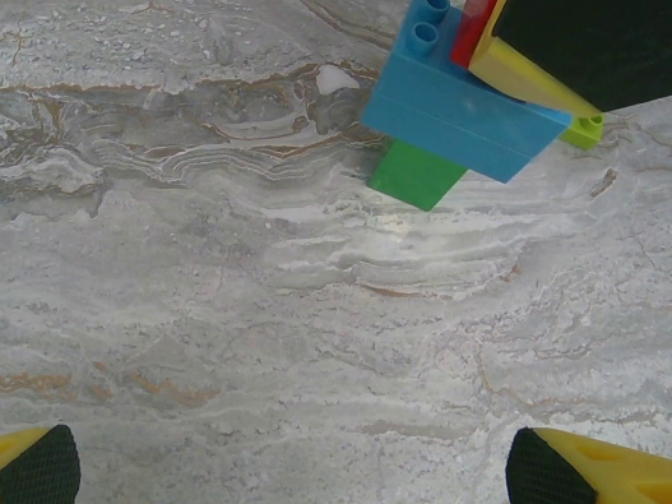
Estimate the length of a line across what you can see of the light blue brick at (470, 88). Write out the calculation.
Physical size: about 6.1 cm
Edge pixels: (391, 54), (565, 129)
Apparent size = sqrt((565 - 391)^2 + (129 - 54)^2) = 189 px
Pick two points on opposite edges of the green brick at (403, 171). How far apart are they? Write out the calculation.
Physical size: about 3.1 cm
Edge pixels: (380, 162), (447, 190)
Apparent size = sqrt((447 - 380)^2 + (190 - 162)^2) = 73 px
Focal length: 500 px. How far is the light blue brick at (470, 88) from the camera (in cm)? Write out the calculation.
Distance from the camera = focal length * physical size / apparent size = 500 * 6.1 / 189 = 16.1 cm
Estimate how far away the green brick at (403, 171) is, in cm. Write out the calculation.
Distance from the camera = focal length * physical size / apparent size = 500 * 3.1 / 73 = 21.2 cm
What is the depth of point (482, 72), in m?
0.138
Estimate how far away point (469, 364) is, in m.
0.210
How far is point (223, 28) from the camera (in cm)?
25.3
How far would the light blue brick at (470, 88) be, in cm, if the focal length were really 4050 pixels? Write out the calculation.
Distance from the camera = focal length * physical size / apparent size = 4050 * 6.1 / 189 = 130.7 cm
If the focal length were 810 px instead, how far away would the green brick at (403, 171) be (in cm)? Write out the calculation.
Distance from the camera = focal length * physical size / apparent size = 810 * 3.1 / 73 = 34.4 cm
